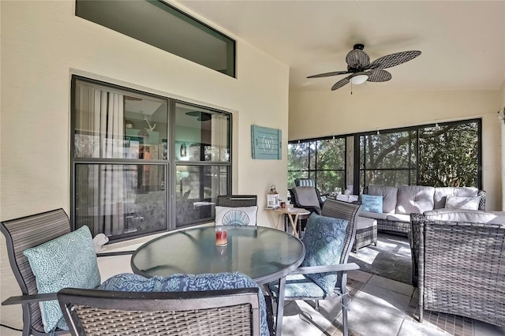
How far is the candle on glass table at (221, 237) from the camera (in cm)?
177.1
